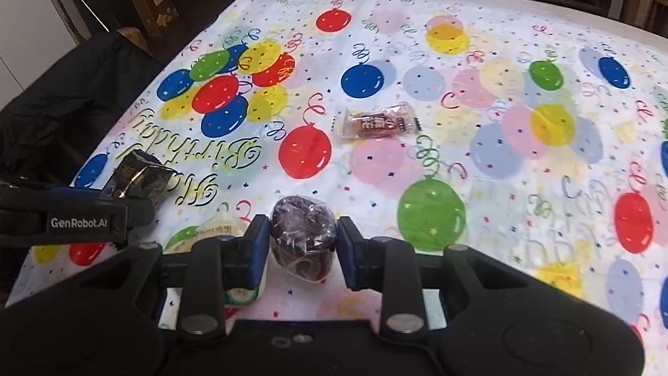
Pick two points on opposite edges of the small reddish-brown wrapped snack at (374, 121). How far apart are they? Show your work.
True span ≈ 5.9 cm
Edges: (340, 126), (416, 117)
Apparent span = √((416 − 340)² + (126 − 117)²) = 77 px
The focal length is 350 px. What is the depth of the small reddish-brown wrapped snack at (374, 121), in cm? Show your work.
Distance = focal length × true span ÷ apparent span = 350 × 5.9 ÷ 77 = 26.8 cm
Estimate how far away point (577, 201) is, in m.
0.186
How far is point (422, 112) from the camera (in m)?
0.264
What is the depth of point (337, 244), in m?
0.122
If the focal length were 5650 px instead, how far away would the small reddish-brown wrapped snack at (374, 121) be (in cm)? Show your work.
Distance = focal length × true span ÷ apparent span = 5650 × 5.9 ÷ 77 = 432.9 cm
